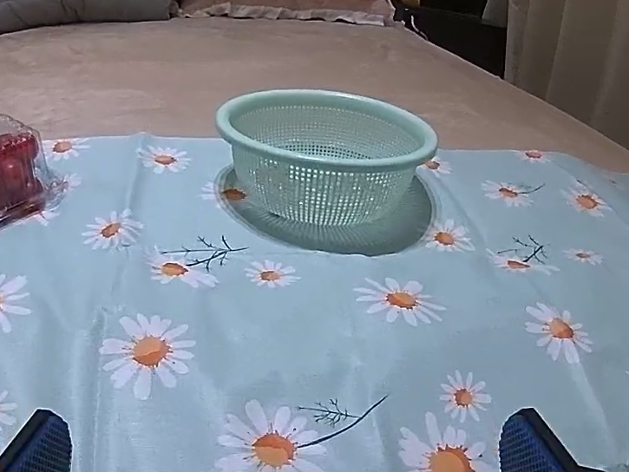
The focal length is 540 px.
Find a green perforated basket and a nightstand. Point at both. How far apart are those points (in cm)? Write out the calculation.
Green perforated basket: pixel (324, 159), depth: about 40.9 cm
Nightstand: pixel (459, 33), depth: about 179.4 cm
Gap in the image plane: about 100.3 cm
Depth gap = 179.4 - 40.9 = 138.5 cm
Distance = sqrt(gap in the image plane^2 + depth gap^2) = sqrt(100.3^2 + 138.5^2) = 171.0 cm
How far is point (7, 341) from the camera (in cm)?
31.7
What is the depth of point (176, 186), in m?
0.507
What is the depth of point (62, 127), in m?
0.625
